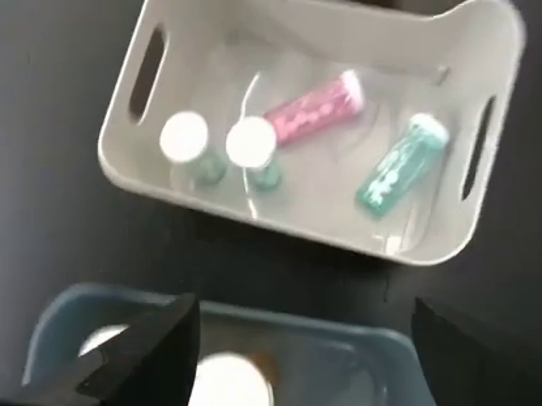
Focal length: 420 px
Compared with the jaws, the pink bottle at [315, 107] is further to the right in the image.
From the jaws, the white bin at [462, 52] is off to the right as seen in the photo.
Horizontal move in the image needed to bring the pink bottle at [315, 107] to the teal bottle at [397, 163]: right.
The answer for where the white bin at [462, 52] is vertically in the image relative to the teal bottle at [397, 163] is up.
